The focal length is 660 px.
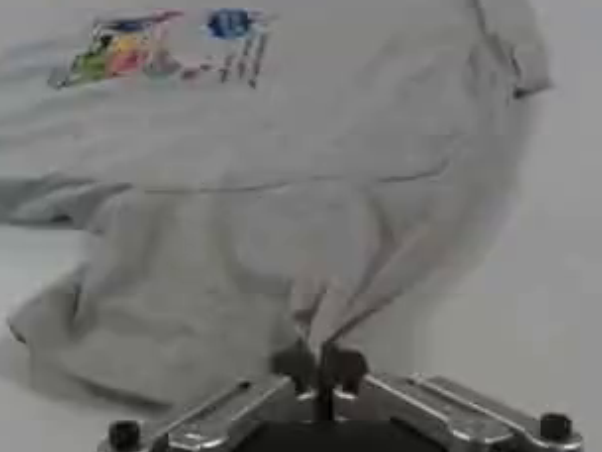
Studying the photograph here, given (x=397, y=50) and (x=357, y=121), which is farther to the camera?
(x=397, y=50)

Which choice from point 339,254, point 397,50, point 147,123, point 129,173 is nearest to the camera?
point 339,254

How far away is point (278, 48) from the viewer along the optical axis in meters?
0.466

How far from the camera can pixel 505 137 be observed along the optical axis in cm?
34.9

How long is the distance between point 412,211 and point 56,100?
10.08 inches

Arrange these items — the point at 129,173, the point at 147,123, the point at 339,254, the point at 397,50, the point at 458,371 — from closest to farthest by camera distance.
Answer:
1. the point at 458,371
2. the point at 339,254
3. the point at 129,173
4. the point at 147,123
5. the point at 397,50

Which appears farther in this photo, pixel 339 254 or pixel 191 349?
pixel 339 254

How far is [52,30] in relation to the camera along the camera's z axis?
1.759 feet

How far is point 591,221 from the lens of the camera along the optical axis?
0.944 feet

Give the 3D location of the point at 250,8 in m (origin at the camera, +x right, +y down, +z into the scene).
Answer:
(-0.041, -0.177, 0.536)

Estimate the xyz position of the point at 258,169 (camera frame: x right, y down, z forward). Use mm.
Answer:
(-22, -29, 343)

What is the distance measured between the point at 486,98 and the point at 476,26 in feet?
0.354

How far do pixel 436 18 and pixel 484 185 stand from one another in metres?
0.215

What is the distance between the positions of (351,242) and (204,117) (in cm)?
15.6

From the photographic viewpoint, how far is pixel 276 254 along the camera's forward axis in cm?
28.5

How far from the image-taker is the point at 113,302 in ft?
0.884

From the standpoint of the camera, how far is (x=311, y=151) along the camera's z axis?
35.5 centimetres

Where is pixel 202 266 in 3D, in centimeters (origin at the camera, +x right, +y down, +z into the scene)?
(-4.3, 1.8, 28.6)

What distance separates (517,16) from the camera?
46.9 cm

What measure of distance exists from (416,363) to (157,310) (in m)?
0.106

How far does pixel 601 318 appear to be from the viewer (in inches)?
9.52

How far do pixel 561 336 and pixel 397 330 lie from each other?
0.059m

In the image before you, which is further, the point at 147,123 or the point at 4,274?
the point at 147,123
